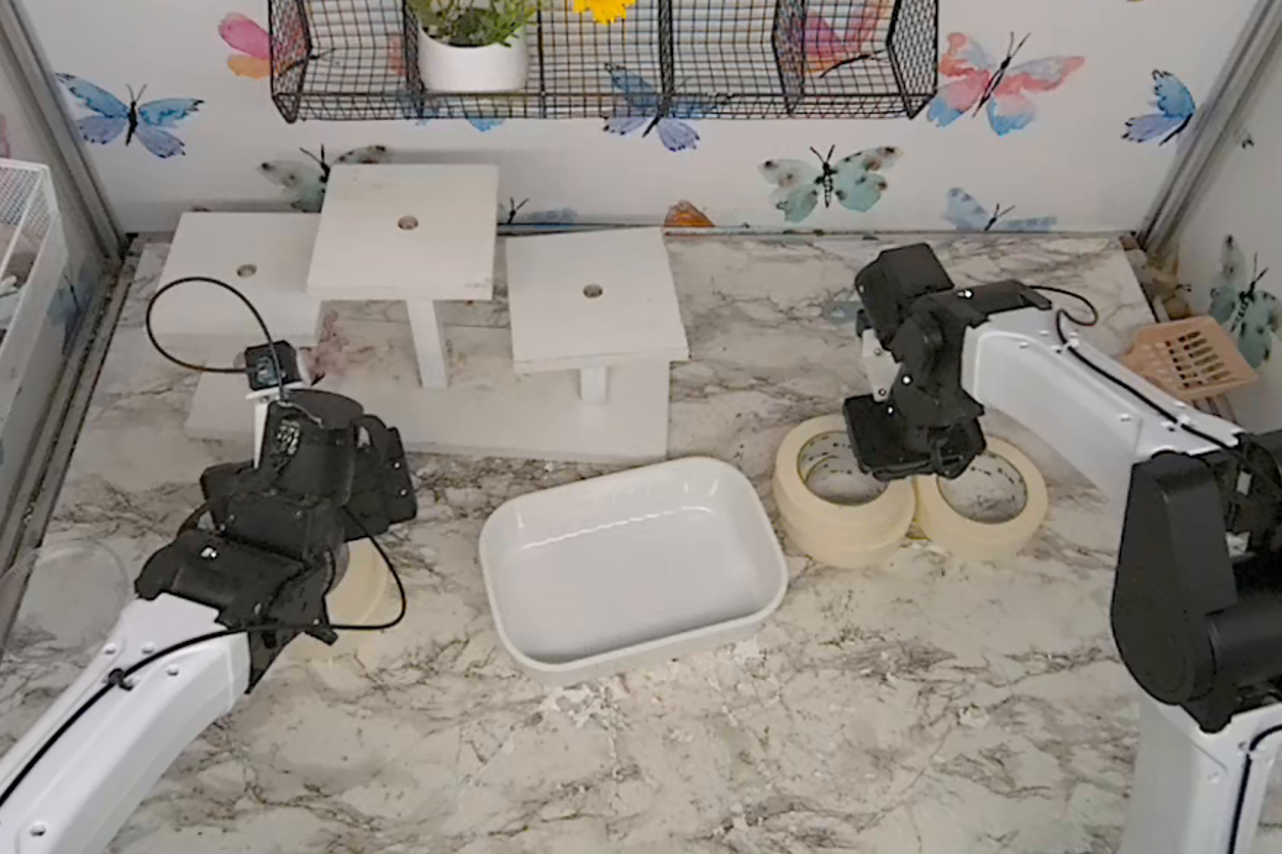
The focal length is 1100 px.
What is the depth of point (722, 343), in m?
1.15
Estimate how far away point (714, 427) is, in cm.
108.2
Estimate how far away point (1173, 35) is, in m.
1.06
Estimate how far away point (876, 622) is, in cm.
94.8
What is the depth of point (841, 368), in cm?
112.7
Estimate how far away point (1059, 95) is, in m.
1.13
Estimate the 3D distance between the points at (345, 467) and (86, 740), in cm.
21.6
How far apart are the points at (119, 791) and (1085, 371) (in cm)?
54.8
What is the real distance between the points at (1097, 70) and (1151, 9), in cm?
7.7
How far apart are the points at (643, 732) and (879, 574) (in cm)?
25.5
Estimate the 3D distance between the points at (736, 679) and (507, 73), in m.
0.54
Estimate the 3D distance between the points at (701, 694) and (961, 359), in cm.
36.9
